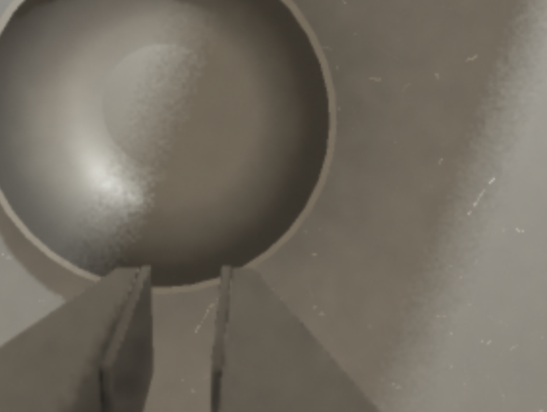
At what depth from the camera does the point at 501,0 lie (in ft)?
1.191

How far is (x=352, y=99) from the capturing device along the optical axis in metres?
0.373

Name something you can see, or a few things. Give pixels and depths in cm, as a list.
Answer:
- bowl (155, 113): 36.6 cm

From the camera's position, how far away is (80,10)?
33.7cm

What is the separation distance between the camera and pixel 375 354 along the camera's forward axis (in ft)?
1.351
